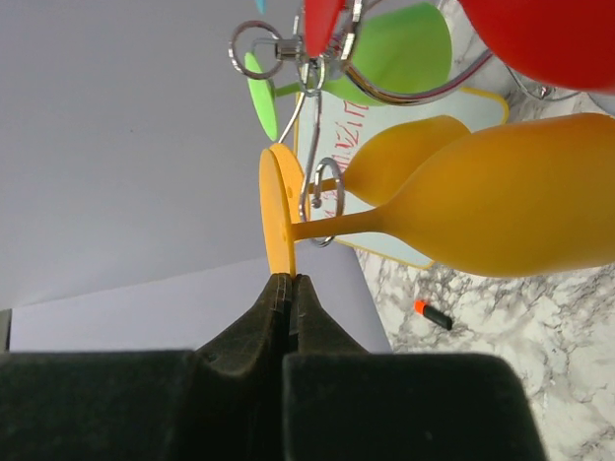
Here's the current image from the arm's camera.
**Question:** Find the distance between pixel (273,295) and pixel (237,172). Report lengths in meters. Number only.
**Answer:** 0.697

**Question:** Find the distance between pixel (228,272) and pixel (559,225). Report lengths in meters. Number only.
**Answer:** 1.021

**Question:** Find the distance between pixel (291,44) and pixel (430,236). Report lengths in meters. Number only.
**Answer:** 0.145

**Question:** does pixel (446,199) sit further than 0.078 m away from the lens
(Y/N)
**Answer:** Y.

